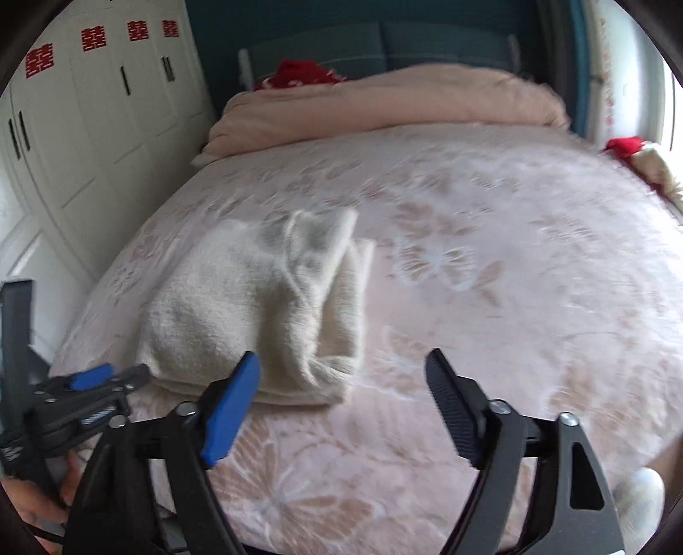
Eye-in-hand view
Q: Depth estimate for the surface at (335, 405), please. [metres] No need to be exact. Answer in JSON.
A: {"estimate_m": 0.21}
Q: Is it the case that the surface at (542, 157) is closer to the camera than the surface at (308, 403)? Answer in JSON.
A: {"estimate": false}
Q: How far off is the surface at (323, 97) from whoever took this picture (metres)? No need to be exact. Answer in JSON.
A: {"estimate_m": 0.81}
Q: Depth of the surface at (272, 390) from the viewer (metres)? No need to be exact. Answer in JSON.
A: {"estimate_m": 0.18}
